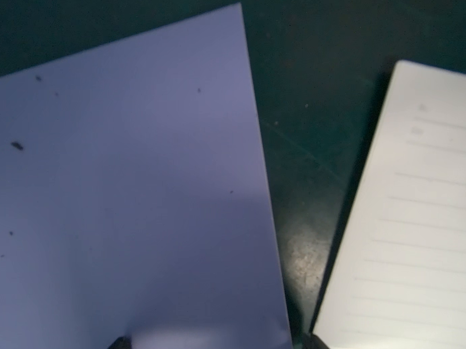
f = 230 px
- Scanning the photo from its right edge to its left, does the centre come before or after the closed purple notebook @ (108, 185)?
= before
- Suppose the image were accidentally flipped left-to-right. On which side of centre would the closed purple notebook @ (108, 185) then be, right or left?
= right
